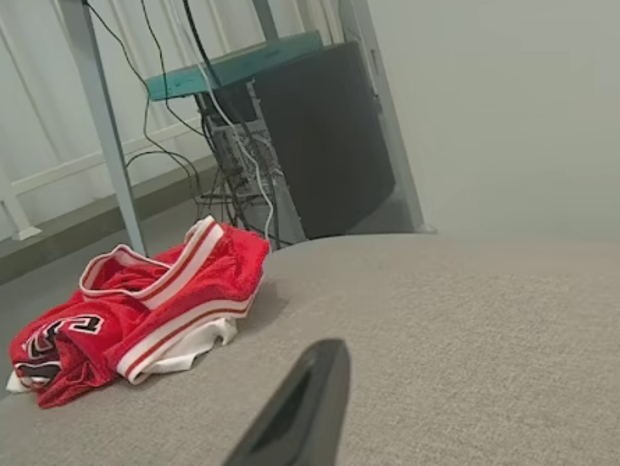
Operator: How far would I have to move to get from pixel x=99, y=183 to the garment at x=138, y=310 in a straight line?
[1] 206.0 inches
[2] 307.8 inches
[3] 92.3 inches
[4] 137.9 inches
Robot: [3] 92.3 inches
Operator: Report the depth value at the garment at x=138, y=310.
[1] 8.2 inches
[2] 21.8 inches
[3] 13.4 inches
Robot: [2] 21.8 inches
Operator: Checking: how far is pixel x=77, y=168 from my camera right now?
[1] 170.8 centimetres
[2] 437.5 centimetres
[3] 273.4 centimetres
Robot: [3] 273.4 centimetres
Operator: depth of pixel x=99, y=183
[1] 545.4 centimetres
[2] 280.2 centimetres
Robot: [2] 280.2 centimetres
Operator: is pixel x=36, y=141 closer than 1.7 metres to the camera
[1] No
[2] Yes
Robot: [1] No
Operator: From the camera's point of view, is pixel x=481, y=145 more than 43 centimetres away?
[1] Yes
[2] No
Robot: [1] Yes
